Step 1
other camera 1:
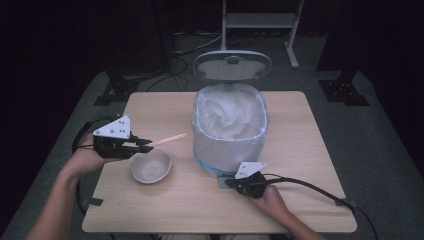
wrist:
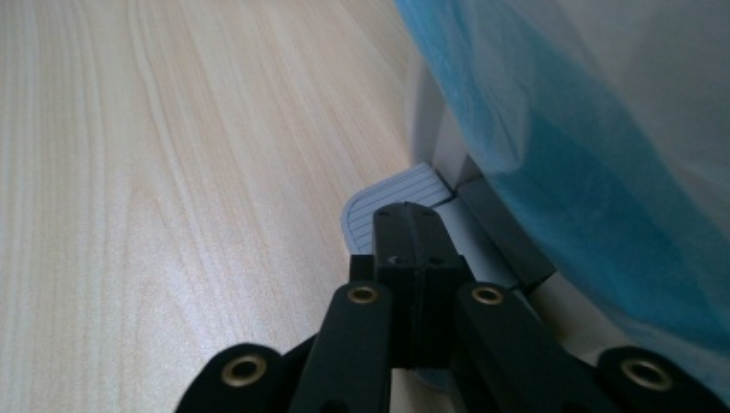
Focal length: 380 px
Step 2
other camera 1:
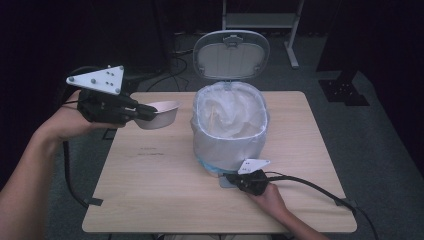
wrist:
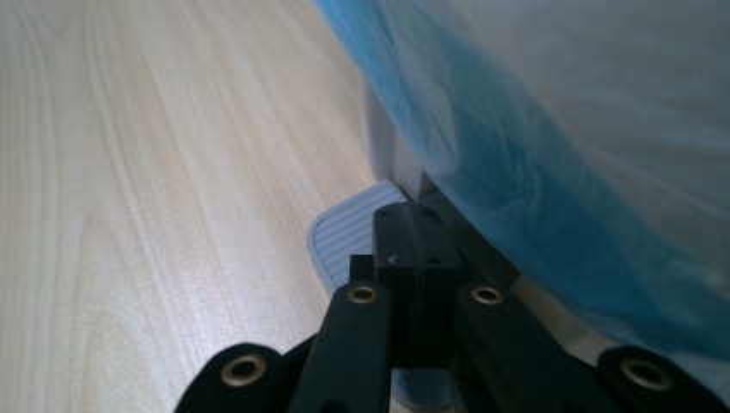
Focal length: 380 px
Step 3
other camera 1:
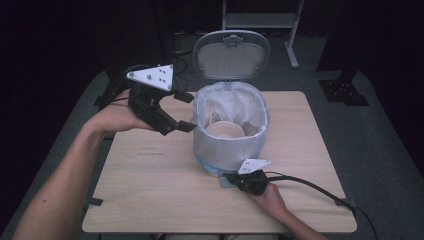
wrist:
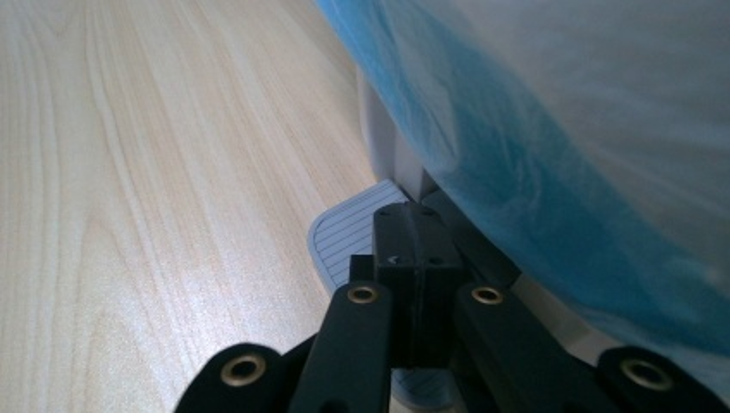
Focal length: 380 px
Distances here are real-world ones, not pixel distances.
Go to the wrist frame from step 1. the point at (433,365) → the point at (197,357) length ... 7.2 centimetres
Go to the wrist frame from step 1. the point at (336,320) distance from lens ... 5.9 centimetres
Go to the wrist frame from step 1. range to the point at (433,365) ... 7.5 centimetres
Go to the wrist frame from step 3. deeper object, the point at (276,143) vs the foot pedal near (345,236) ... the point at (276,143)
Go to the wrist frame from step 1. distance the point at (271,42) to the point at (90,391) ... 16.3 centimetres
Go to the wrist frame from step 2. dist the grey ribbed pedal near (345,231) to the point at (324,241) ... 0.7 centimetres
